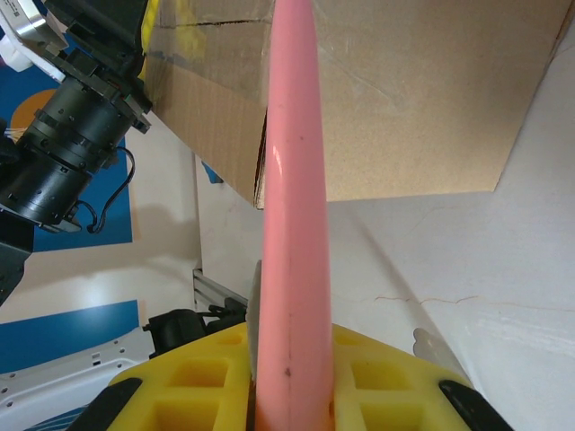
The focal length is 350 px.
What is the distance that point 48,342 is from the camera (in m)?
0.663

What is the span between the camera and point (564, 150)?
0.184 meters

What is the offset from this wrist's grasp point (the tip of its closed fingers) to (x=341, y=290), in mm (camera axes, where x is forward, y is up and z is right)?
(259, -41, 55)

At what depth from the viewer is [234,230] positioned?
23.05 inches

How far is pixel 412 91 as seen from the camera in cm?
14.0

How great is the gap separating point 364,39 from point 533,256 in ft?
0.535

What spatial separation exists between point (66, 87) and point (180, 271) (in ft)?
1.923

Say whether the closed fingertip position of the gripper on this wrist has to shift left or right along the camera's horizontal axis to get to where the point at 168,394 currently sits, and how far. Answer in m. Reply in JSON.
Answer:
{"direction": "left", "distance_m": 0.021}

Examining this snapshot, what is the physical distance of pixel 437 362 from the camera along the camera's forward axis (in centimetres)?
24.1

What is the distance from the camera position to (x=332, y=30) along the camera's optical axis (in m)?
0.114

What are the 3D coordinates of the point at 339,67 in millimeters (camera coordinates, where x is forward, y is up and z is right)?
(120, 51, 18)

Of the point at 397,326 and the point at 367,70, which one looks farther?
the point at 397,326

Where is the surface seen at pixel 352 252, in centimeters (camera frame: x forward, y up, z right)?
(33.4, -3.5, 6.3)

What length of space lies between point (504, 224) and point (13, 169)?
0.340 meters

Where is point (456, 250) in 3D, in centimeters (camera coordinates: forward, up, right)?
(24.1, -2.4, 11.7)

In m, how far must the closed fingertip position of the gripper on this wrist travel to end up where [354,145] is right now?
0.078

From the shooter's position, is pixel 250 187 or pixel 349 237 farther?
pixel 349 237

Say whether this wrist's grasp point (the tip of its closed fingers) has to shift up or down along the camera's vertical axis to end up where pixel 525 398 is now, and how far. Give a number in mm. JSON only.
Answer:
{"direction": "down", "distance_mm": 76}

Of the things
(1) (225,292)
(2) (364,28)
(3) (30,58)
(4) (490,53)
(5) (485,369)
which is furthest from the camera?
(1) (225,292)

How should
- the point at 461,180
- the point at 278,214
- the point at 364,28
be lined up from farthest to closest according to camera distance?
the point at 461,180 → the point at 364,28 → the point at 278,214

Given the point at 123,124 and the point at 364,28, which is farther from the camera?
the point at 123,124

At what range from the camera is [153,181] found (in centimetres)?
75.9

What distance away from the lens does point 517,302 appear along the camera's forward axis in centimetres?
20.9

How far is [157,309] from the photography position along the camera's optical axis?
2.527ft

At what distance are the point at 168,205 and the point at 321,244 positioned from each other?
2.501 ft

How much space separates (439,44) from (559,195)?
11.4 centimetres

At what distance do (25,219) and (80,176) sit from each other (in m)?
0.053
